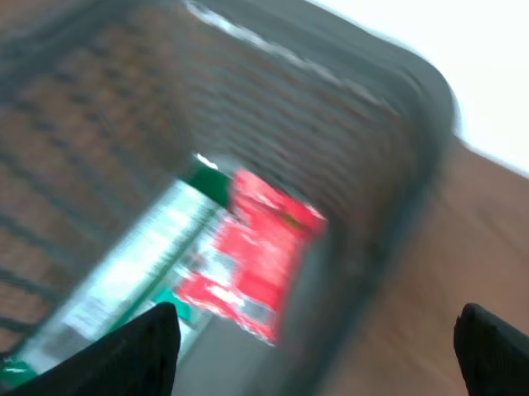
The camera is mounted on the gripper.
> Could you tell me how far to the left or right the red packet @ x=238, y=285 is from the fingers, in millimeters? Roughly is fine.
left 85
> What distance along the pointing axis separates the jaws from the red packet, in millimeters? Roughly is fine. Number only.
250
